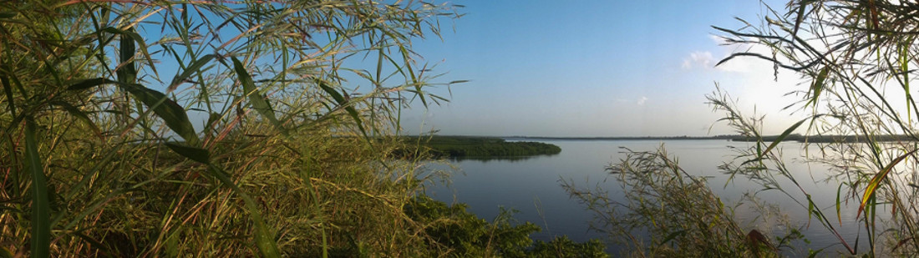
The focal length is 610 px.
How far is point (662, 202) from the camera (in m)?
2.530
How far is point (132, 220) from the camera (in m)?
2.024
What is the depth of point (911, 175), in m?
2.345
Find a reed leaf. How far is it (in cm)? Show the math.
Position in the image: (256, 95)
Edge pixels: (231, 57), (284, 134)
Size in the image = sqrt((284 - 231)^2 + (134 - 57)^2) = 93 px
Physical size ≈ 28.0 cm
Depth = focal length * physical size / size in the image = 610 * 28.0 / 93 = 183.7 cm
